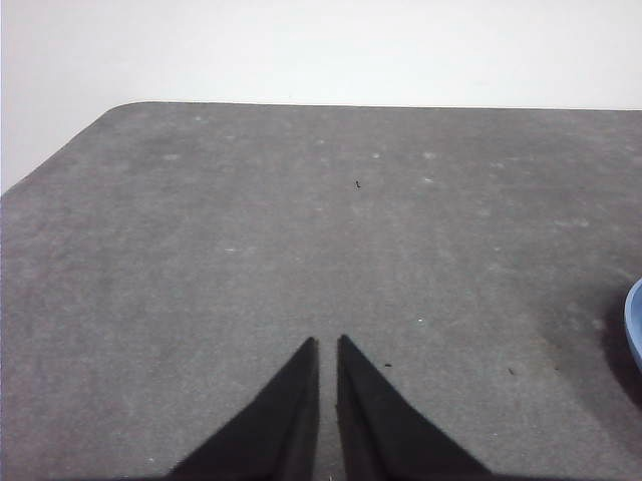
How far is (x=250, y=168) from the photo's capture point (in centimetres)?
50.1

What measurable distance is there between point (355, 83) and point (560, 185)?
33.9cm

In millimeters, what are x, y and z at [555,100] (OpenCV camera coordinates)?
(353, -219, 714)

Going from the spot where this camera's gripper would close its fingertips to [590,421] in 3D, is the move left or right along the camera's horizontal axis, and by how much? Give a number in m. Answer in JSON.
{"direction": "right", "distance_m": 0.137}

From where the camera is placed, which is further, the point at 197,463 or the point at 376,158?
the point at 376,158

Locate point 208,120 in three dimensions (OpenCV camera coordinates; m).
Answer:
(-0.167, -0.167, 0.632)

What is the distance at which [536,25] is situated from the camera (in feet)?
2.145

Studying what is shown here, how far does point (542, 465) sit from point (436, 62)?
0.592 metres

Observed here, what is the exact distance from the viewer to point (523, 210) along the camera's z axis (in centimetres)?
43.6

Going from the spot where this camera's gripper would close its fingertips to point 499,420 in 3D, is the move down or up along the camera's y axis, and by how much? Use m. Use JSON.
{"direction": "down", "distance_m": 0.065}

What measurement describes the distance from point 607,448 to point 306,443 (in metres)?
0.204

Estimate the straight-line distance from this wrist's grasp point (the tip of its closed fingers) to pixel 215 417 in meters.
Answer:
0.144

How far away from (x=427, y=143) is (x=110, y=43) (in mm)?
466

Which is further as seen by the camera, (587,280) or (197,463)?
(587,280)

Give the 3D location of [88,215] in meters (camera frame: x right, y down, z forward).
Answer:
(-0.213, -0.022, 0.406)

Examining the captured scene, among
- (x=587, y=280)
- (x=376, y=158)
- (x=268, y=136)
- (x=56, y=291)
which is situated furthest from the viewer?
(x=268, y=136)

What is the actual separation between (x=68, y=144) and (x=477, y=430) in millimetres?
539

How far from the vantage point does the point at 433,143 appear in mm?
580

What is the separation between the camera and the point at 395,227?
40.4 centimetres

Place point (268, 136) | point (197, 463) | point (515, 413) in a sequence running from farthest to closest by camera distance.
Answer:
point (268, 136) → point (515, 413) → point (197, 463)

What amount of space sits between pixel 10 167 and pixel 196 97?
12.95 inches

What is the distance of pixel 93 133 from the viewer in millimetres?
577

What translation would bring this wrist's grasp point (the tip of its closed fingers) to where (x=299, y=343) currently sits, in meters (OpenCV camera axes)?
(-0.019, 0.034, 0.160)

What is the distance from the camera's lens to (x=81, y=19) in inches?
24.78

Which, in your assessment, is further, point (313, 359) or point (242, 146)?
point (242, 146)

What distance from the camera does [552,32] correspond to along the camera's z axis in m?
0.660

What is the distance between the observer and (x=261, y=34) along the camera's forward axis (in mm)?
648
